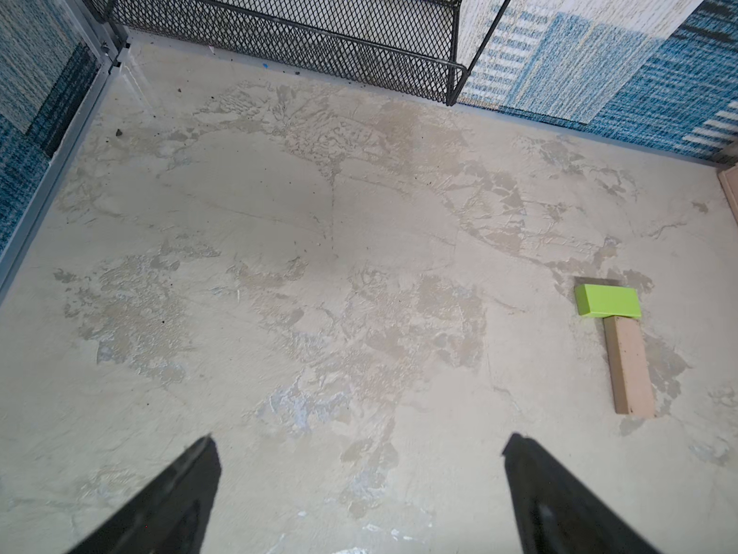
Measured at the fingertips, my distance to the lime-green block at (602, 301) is 33.1cm.
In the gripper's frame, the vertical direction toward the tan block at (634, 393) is down.
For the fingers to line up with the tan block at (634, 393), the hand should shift 24.9cm to the right.
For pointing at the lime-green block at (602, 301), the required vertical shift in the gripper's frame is down.
